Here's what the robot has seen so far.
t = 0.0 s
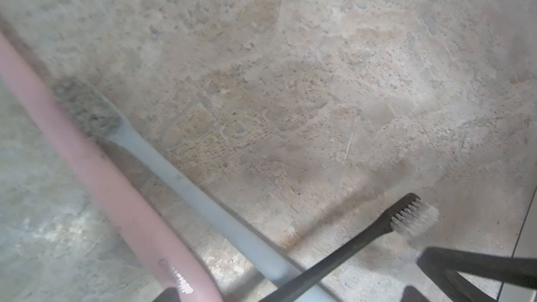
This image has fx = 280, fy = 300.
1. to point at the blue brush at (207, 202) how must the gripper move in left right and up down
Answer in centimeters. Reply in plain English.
Needs 3.4 centimetres left and 1.6 centimetres up to point at the blue brush at (207, 202).
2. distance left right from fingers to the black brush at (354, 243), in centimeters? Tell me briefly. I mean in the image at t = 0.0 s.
Approximately 3.0 centimetres right.
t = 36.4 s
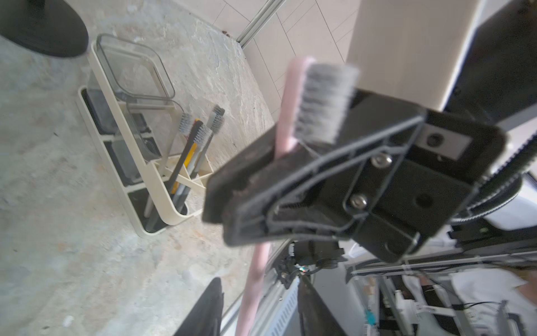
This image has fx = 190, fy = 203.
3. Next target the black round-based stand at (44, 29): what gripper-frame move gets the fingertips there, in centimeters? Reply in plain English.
29.9 centimetres left, 14.2 centimetres up and 25.6 centimetres forward from the fingertips.
